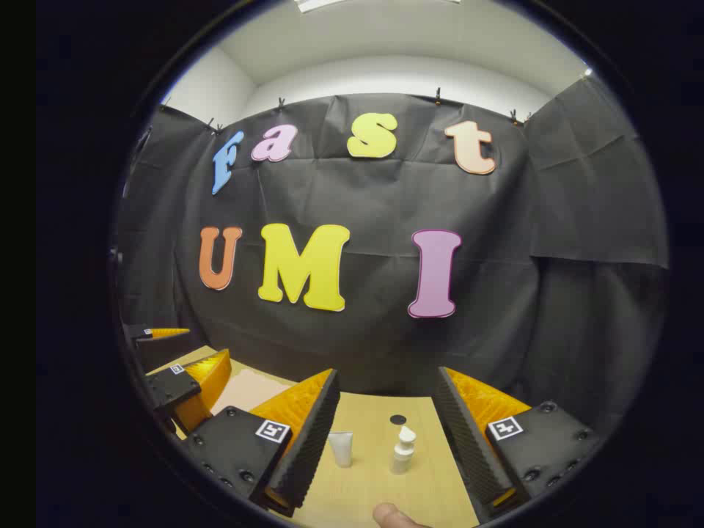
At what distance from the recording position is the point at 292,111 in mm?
882

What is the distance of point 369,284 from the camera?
31.29 inches

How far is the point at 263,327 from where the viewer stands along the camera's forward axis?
0.878 meters

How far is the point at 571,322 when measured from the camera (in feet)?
1.843

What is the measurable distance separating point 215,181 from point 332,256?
77.5 centimetres

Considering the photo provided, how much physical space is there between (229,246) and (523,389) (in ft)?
4.723

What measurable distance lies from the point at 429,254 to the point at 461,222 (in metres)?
0.169

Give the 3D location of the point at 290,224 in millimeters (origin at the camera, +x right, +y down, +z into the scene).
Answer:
(-226, -169, 855)

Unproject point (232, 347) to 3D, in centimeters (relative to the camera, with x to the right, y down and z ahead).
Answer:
(-56.9, 41.1, 94.7)

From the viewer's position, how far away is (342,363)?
820mm

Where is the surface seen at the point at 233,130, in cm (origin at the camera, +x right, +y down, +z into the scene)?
(-66.4, -81.9, 98.5)

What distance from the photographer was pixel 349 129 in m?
0.822

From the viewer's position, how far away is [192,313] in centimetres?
104.4

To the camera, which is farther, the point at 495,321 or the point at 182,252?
the point at 182,252

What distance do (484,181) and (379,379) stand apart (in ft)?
3.008

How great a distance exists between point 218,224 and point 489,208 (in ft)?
3.598

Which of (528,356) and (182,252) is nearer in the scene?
(528,356)

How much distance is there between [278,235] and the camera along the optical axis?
0.856m

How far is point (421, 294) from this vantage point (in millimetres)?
751

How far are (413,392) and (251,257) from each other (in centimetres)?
87.5
